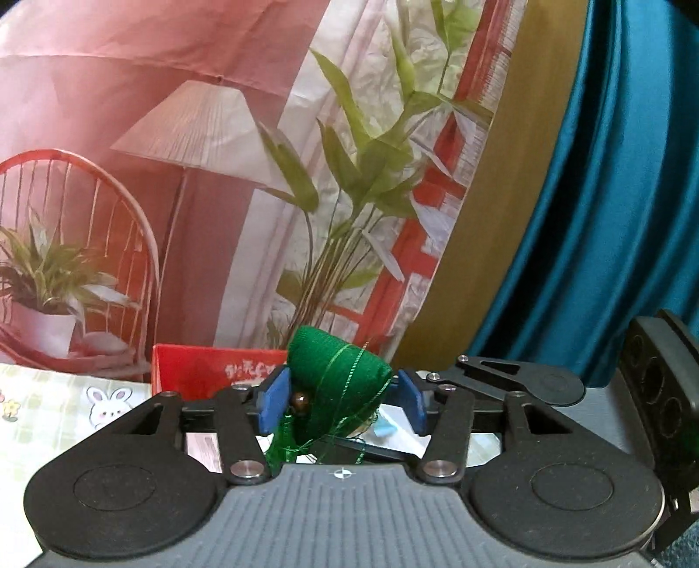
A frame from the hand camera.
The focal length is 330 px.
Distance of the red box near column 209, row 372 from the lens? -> I'd say 36.6 centimeters.
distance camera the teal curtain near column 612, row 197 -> I'd say 52.0 centimeters.
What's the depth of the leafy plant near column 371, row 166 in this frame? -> The leafy plant near column 371, row 166 sits about 49.0 centimeters away.
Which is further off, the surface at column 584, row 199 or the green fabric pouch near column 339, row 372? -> The surface at column 584, row 199 sits farther back.
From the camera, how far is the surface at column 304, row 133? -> Maybe 42.2 centimeters.
